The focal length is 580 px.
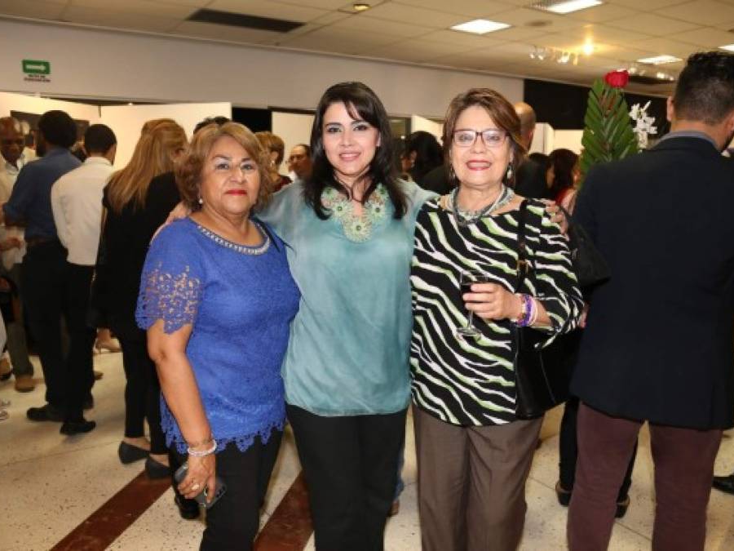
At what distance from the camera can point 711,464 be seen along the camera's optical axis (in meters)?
1.84

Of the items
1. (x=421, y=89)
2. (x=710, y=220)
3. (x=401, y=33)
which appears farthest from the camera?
(x=421, y=89)

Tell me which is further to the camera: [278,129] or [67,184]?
[278,129]

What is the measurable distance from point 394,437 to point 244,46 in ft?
28.7

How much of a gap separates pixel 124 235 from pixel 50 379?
170 centimetres

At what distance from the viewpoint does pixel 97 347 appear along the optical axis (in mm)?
5503

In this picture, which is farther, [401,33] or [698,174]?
[401,33]

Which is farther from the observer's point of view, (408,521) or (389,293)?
(408,521)

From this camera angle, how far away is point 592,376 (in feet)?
6.19

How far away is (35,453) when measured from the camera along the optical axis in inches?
133

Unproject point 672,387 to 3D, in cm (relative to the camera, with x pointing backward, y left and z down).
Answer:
(-178, -92, 34)

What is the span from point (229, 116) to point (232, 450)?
599cm

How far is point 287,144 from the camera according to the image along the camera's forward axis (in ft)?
29.0

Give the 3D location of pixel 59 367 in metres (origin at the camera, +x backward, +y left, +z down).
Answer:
(-3.84, 2.06, 0.61)

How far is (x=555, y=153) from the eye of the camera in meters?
4.12

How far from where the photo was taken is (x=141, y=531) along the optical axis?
2.64m

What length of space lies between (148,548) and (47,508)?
686 millimetres

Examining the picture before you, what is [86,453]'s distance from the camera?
11.2 feet

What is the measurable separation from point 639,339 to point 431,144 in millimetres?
2531

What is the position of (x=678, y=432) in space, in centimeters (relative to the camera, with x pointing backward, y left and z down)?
(-184, -97, 49)

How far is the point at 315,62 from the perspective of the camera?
9.94 meters

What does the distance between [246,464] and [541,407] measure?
2.86 feet

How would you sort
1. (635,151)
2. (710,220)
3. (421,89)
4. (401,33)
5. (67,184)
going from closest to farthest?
1. (710,220)
2. (635,151)
3. (67,184)
4. (401,33)
5. (421,89)
